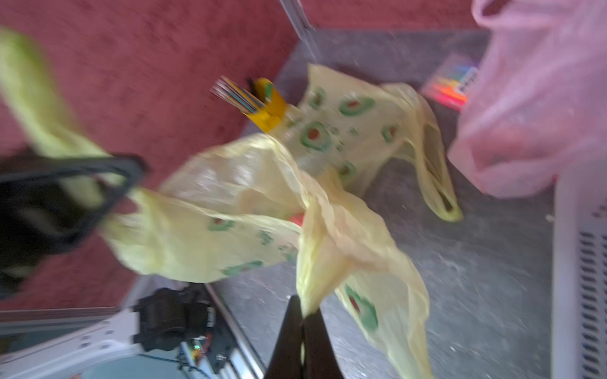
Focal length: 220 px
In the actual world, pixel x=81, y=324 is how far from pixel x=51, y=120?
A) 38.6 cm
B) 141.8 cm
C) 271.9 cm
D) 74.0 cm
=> D)
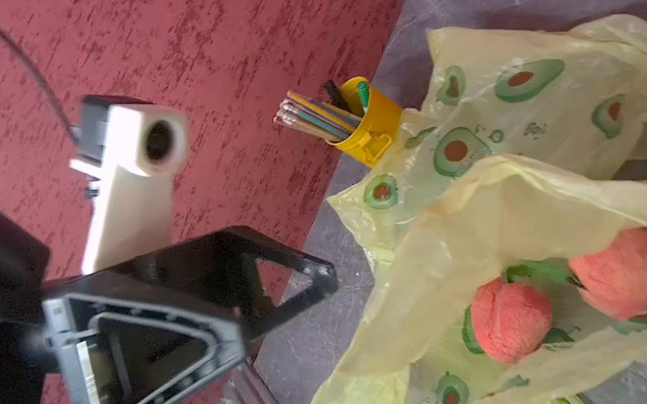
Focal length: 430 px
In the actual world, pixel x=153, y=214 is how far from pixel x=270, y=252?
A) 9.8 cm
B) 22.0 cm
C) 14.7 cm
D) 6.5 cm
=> D)
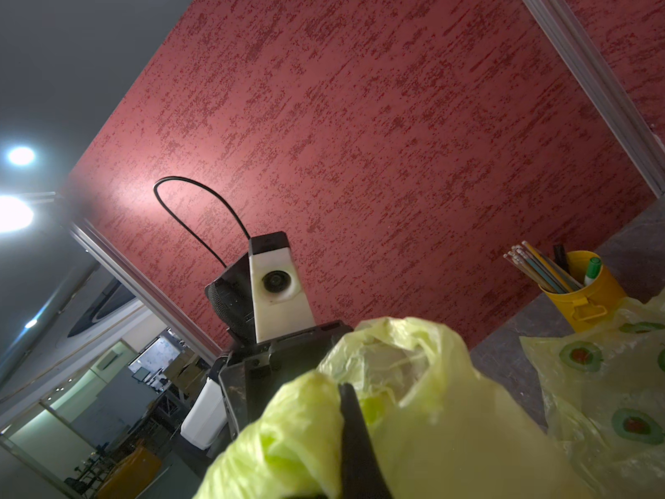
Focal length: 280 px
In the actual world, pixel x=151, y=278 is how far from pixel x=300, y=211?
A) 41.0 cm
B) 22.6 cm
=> A)
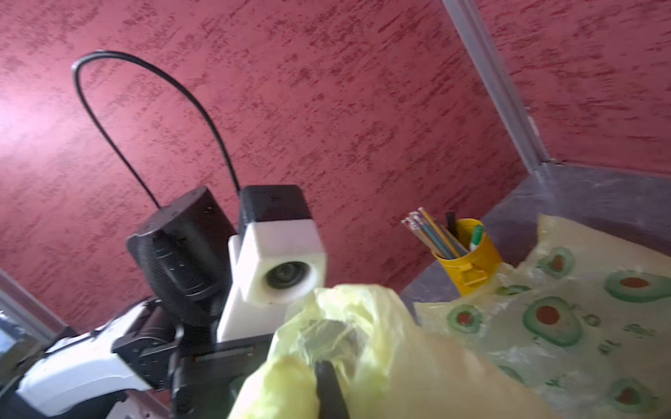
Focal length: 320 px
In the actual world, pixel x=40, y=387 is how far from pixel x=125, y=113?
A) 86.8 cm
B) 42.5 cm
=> B)
